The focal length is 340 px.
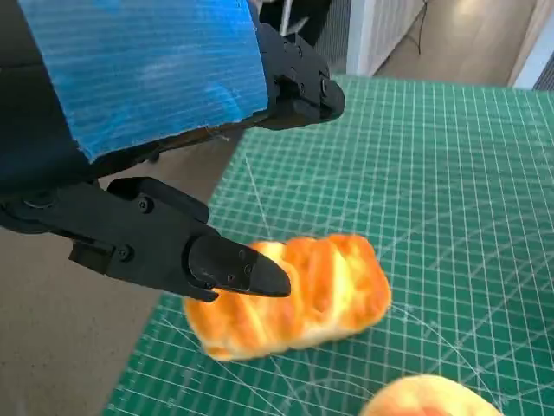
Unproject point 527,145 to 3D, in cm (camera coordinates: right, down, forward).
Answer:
(22.6, -5.8, 30.2)

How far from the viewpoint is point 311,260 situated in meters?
0.192

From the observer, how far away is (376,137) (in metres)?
0.320

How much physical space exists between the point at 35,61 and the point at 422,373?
21.5 cm

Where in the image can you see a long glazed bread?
(294, 295)

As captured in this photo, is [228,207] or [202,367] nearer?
[202,367]

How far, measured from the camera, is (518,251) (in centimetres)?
23.3

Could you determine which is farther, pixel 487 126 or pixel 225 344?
pixel 487 126

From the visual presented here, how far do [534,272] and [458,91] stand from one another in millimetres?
220

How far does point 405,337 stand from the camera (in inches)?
7.97

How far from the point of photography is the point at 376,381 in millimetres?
188

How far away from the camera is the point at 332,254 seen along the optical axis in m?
0.191

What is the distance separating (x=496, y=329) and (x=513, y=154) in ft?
0.559

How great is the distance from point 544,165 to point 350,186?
166 millimetres

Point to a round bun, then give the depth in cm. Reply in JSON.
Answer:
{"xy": [428, 400], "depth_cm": 14.8}

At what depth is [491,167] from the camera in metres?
0.287

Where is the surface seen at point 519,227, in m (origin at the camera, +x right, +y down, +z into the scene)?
(0.178, 0.013, 0.246)

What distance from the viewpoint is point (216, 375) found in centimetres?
19.5
